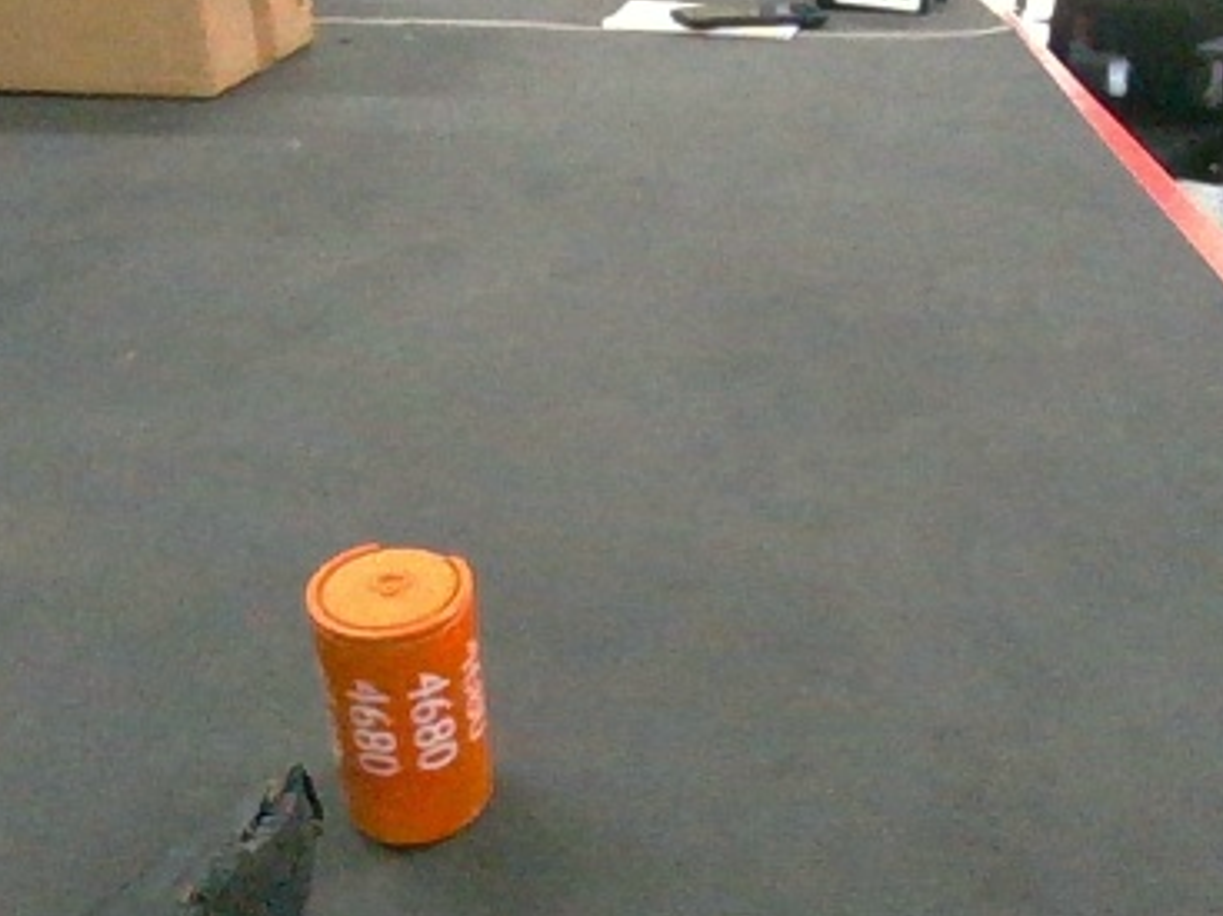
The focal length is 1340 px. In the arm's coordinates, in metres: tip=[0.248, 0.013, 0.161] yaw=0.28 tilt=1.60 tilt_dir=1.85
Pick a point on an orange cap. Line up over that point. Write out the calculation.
Orange cap: pixel (398, 691)
Where the gripper would land: below the image
Error right in the image ≈ -0.094 m
Error up in the image ≈ 0.227 m
Image right, in the arm's axes = (cos(yaw), sin(yaw)) = (cos(0.28), sin(0.28)) = (0.961, 0.276)
Image up, in the arm's axes = (-sin(yaw), cos(yaw)) = (-0.276, 0.961)
Move = error right × image right + error up × image up = -0.094 × (0.961, 0.276) + 0.227 × (-0.276, 0.961) = (-0.153, 0.192) m
Target = tip + move = (0.248, 0.013) + (-0.153, 0.192) = (0.095, 0.205) m
Length of the move = √((-0.153)² + 0.192²) = 0.246 m
Lined up before the move (within 0.02 m)? 0.246 ≥ 0.02, so no
